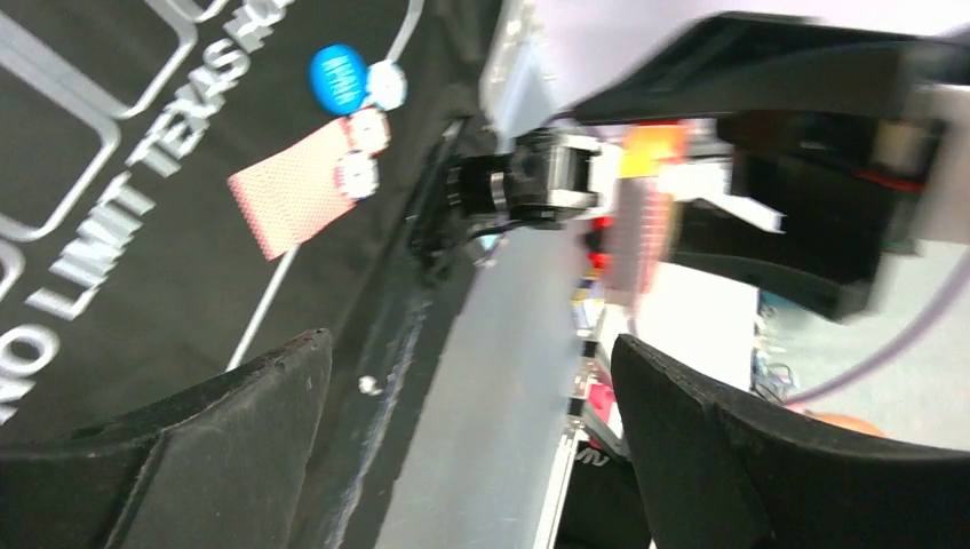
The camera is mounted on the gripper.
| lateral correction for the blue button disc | left |
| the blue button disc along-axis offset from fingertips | 0.288 m |
